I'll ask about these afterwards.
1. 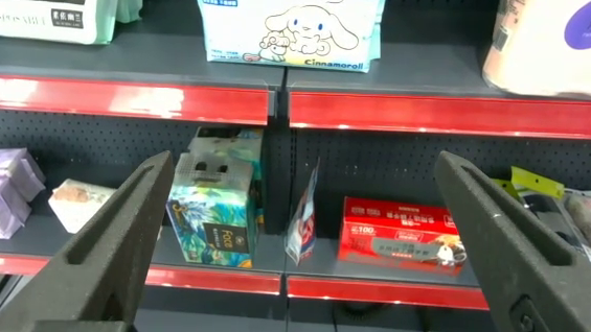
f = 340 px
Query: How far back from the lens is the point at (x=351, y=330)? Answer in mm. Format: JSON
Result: {"estimate_mm": 970}
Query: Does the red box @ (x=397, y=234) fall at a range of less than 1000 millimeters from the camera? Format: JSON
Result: {"estimate": true}
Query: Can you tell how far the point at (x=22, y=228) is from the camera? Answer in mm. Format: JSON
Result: {"estimate_mm": 746}
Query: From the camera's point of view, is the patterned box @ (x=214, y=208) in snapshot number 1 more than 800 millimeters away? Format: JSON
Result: {"estimate": false}
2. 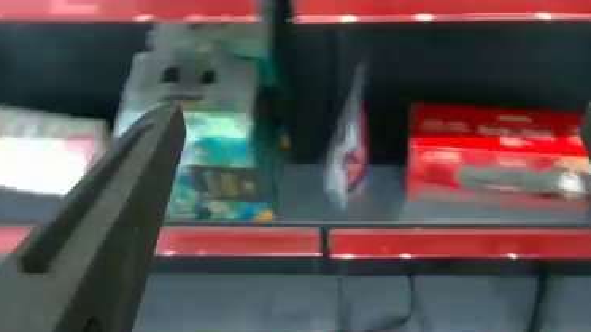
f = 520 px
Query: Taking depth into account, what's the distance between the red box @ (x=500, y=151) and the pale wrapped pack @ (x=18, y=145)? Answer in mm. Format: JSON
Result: {"estimate_mm": 580}
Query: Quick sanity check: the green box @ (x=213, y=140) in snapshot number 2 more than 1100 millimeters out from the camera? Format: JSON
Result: {"estimate": false}
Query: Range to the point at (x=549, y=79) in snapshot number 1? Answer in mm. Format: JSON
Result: {"estimate_mm": 375}
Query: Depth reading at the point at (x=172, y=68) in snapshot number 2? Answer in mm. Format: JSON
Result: {"estimate_mm": 556}
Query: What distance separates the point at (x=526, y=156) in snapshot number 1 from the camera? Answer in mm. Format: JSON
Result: {"estimate_mm": 795}
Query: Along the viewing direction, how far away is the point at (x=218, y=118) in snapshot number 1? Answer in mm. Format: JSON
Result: {"estimate_mm": 394}
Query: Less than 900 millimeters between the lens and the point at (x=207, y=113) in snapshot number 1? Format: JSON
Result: {"estimate": true}
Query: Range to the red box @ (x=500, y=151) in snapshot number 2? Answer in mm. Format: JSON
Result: {"estimate_mm": 566}
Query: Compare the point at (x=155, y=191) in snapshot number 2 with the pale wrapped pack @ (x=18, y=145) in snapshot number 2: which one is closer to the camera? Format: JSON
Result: {"estimate": "point at (x=155, y=191) in snapshot number 2"}
